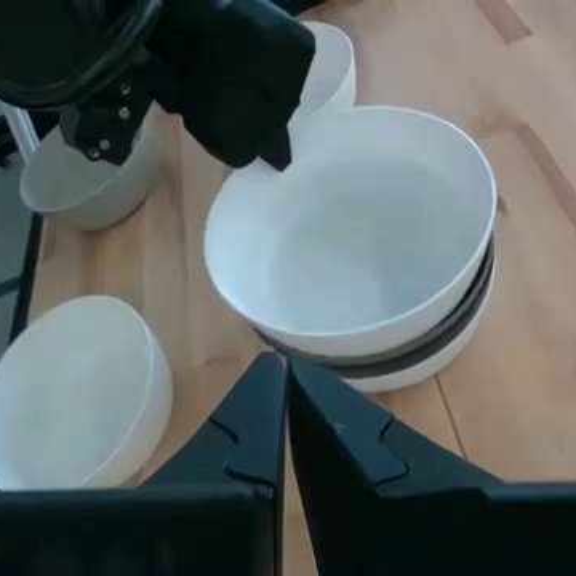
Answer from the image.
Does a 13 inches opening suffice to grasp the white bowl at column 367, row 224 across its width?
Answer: Yes.
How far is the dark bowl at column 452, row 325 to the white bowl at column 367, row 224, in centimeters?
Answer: Estimated: 8.8 centimeters.
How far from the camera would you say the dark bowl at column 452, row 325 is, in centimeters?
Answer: About 26.6 centimeters.
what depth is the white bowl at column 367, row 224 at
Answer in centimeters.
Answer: Close to 32.5 centimeters.
